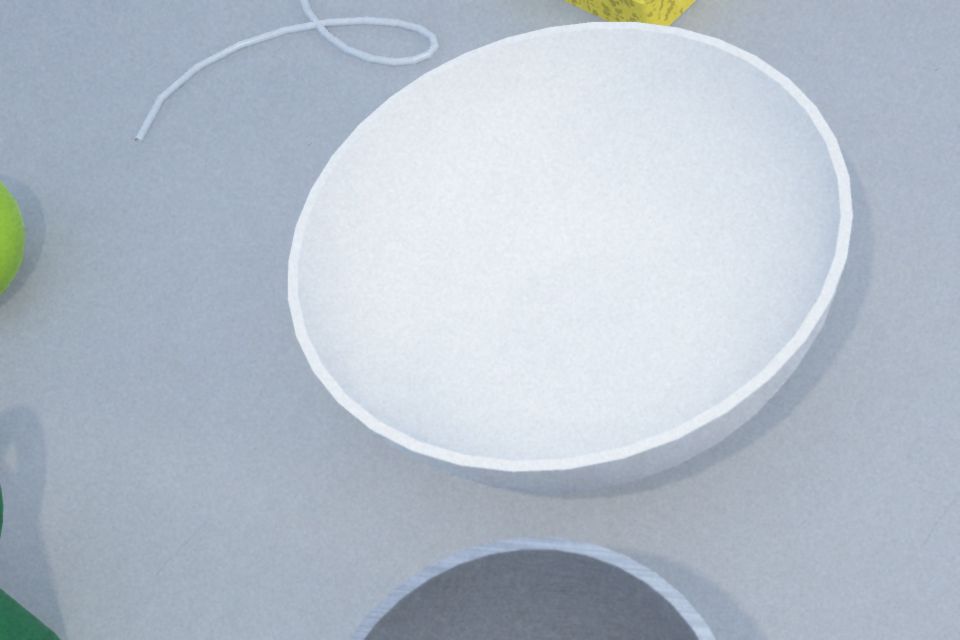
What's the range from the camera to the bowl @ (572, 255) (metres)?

0.442

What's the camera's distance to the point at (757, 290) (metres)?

0.405

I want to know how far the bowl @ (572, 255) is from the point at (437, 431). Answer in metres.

0.083

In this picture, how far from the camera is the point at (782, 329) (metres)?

0.384

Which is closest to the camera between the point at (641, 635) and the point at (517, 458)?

point at (641, 635)

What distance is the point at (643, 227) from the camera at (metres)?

0.439

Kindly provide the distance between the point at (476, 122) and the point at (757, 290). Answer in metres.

0.105

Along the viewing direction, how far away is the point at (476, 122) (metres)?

0.437

